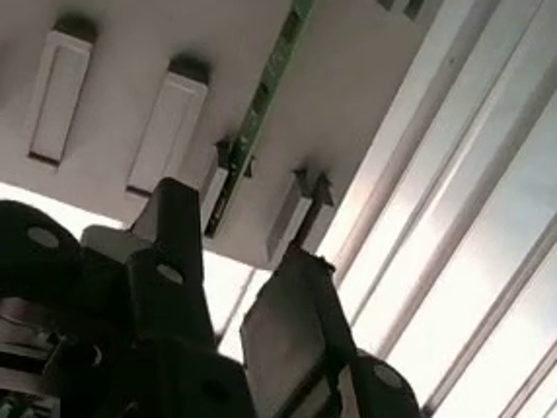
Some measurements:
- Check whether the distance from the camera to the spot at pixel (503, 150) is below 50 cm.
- Yes.
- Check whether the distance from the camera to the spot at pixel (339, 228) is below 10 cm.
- No.
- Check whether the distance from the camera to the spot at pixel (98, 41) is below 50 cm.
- Yes.
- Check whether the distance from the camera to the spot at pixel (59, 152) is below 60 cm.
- Yes.
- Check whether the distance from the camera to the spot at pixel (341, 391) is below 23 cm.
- Yes.
